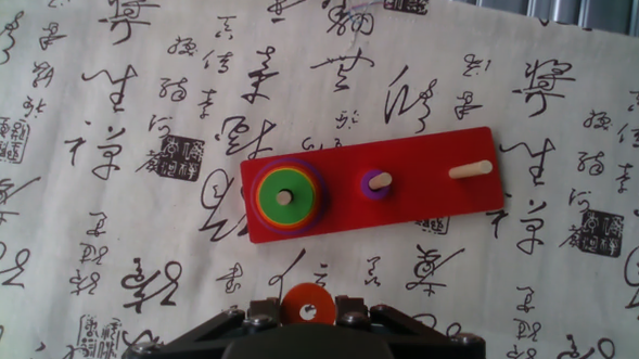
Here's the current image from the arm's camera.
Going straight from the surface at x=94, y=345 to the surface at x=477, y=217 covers 28.1 centimeters.
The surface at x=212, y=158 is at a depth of 35.0 centimeters.
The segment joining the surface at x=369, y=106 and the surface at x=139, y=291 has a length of 20.8 centimeters.
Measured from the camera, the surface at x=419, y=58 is 35.6 centimeters away.
